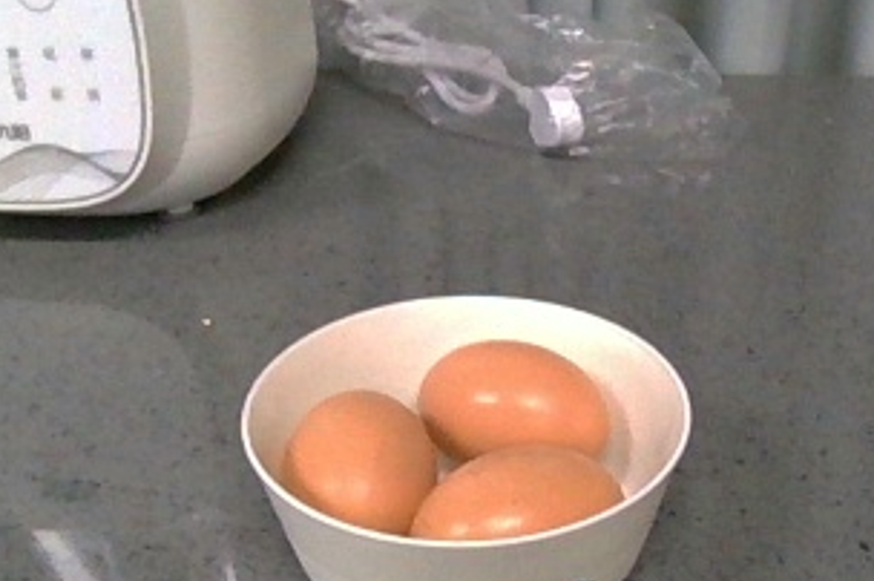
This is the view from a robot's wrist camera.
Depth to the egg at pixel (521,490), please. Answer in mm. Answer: Around 279 mm
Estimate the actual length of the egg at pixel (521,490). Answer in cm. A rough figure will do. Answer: Around 5 cm
